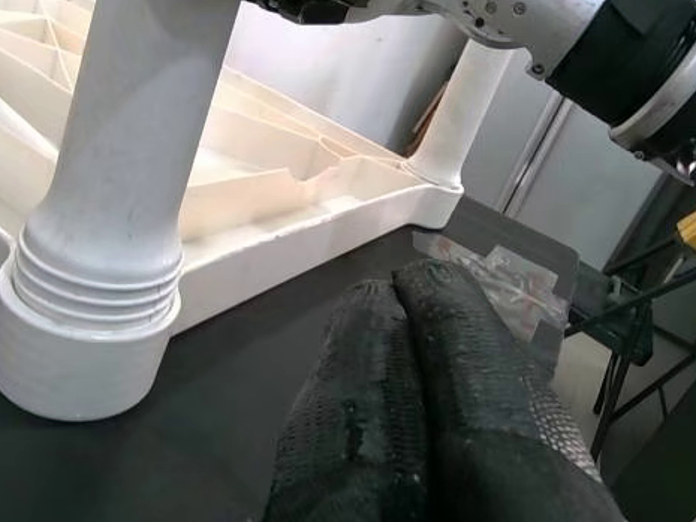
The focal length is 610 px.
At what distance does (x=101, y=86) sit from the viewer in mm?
180

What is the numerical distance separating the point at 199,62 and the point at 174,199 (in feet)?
0.160

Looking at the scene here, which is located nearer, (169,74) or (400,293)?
(400,293)

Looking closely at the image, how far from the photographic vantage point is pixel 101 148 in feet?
0.612

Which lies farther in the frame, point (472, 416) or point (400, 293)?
point (400, 293)

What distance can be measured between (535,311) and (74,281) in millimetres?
360

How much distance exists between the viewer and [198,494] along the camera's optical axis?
21.1 cm

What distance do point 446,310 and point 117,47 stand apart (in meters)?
0.142

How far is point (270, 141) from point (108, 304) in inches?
11.84

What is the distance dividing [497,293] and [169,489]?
0.323 meters

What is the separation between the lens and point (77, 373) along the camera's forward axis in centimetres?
20.5

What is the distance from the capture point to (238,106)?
0.541m

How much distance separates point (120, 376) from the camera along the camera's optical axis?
21.6 centimetres

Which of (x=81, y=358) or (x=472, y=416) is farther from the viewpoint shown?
(x=81, y=358)

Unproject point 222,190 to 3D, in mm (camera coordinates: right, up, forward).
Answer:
(-67, 37, 328)

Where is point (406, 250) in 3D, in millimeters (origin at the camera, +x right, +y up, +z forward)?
(46, 8, 486)

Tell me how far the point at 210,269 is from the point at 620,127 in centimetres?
19.1

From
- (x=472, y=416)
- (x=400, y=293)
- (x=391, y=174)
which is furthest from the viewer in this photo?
(x=391, y=174)

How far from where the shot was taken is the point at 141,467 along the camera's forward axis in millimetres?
212

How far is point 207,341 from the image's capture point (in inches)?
11.23

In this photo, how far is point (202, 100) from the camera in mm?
194

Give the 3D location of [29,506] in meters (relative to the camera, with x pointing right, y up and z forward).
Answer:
(-0.094, -0.073, 0.186)

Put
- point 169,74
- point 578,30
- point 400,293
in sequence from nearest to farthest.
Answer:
point 400,293 → point 169,74 → point 578,30
